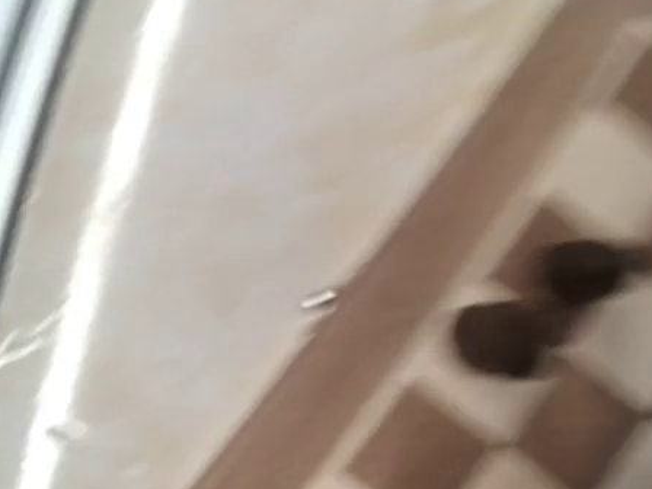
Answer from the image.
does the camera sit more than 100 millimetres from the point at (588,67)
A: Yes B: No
A

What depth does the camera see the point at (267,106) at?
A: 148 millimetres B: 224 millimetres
B

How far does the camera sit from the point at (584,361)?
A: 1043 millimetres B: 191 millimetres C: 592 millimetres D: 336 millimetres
B

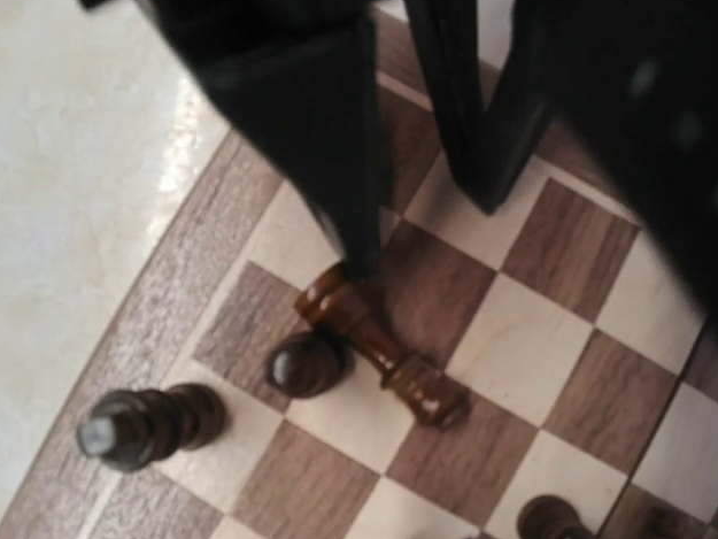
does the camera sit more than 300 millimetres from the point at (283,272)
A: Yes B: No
B

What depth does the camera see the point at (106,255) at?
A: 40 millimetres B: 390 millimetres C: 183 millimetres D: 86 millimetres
C

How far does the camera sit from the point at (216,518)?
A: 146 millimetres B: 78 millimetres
A

